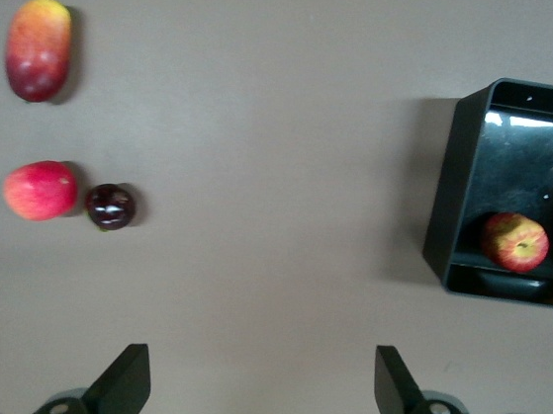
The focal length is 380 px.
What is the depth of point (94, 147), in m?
0.51
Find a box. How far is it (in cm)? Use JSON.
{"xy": [523, 136], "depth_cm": 50.2}
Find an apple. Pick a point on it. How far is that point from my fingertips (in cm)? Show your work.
Where the fingertips would meet: at (262, 365), depth ≈ 16.4 cm
Apple: at (514, 241), depth ≈ 46.4 cm
Ahead = object depth − fingertip depth = 46.4 − 16.4 = 30.0 cm
Right of the fingertips ≈ 28.9 cm
Down from the fingertips ≈ -3.7 cm
Total distance = √(ahead² + right² + down²) = √(30.0² + 28.9² + (-3.7)²) = 41.8 cm
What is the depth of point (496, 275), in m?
0.53
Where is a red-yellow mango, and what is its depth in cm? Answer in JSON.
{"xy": [40, 33], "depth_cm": 44.0}
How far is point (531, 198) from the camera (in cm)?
52.0
